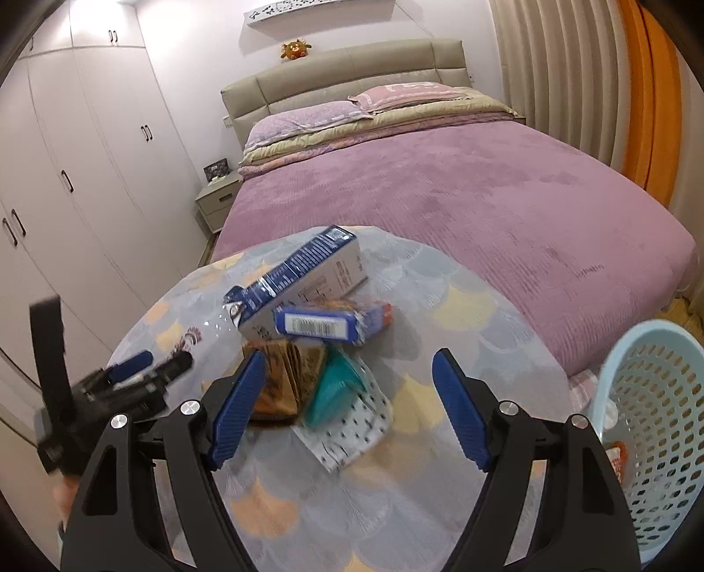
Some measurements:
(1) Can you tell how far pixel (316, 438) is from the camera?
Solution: 18.0 cm
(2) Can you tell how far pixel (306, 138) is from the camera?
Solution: 128.4 cm
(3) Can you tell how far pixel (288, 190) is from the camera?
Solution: 103.7 cm
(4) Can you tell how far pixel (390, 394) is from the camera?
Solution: 19.3 cm
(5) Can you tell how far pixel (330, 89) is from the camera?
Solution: 154.3 cm
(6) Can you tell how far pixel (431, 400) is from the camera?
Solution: 18.1 cm
